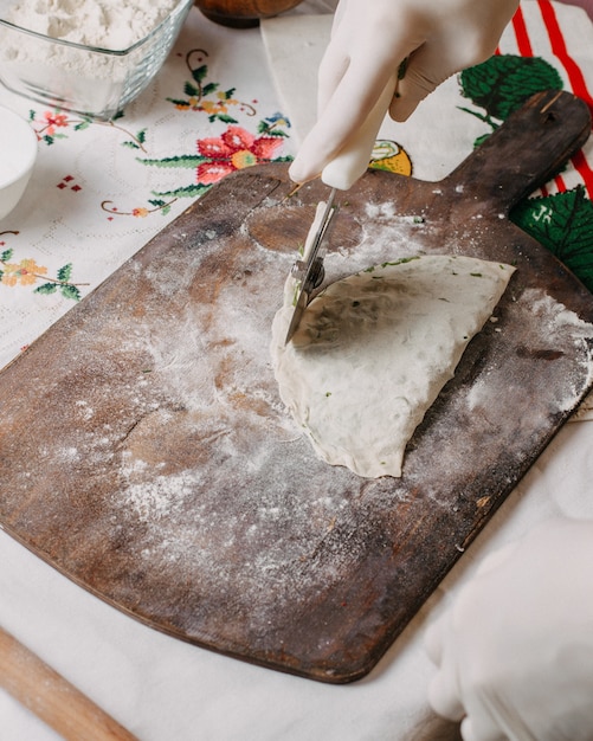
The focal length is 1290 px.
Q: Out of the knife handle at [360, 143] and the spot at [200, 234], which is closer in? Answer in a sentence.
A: The knife handle at [360, 143] is closer.
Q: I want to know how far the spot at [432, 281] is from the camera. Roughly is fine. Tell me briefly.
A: Close to 0.82 metres.
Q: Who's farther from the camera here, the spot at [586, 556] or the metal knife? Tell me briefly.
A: The metal knife.
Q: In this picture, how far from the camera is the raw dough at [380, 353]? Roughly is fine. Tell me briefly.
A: About 0.78 metres from the camera.
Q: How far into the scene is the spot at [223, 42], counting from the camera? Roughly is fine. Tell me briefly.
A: Roughly 1.05 metres.
